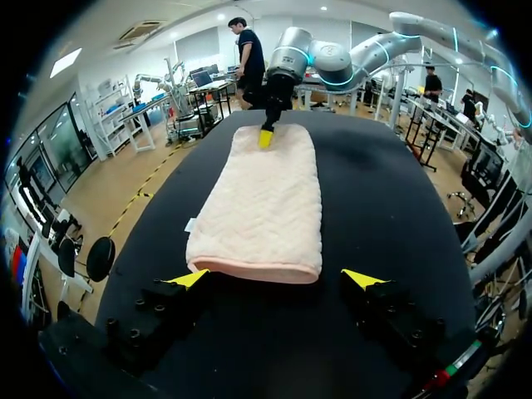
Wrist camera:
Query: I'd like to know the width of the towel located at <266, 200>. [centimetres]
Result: 18.0 cm.
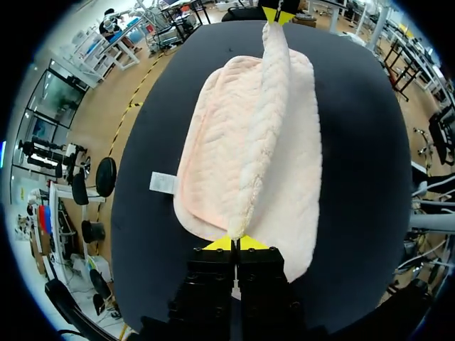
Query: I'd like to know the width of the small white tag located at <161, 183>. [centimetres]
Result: 3.0 cm.
